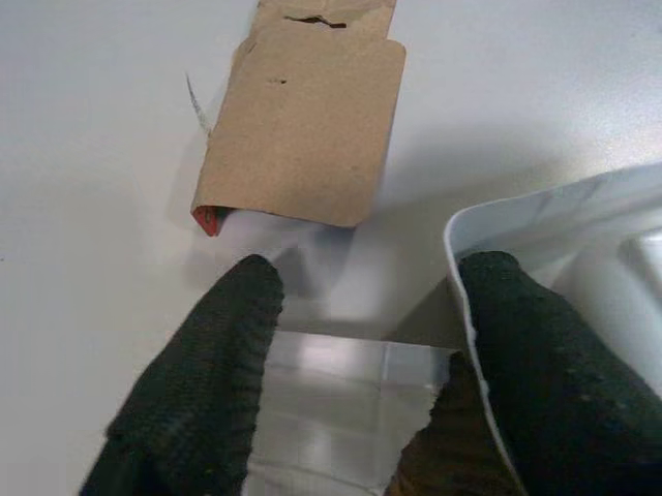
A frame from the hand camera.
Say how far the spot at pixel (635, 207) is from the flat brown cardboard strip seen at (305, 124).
8.8 centimeters.

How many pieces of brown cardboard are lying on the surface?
There is one piece of brown cardboard.

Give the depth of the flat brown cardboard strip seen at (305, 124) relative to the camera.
12.1 centimeters.

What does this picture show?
Dark, textured gripper fingers are at the rim of a white plastic container on a pale surface, with a torn piece of brown cardboard lying nearby.

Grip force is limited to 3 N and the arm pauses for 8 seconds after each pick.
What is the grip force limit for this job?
3 N

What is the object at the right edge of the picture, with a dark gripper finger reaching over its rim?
A white plastic container

